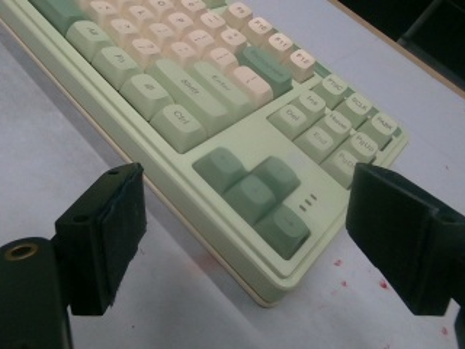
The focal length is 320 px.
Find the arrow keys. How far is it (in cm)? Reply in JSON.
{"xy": [252, 197], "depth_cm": 13.2}
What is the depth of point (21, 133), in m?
0.147
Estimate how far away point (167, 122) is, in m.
0.144
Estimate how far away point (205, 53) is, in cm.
18.8
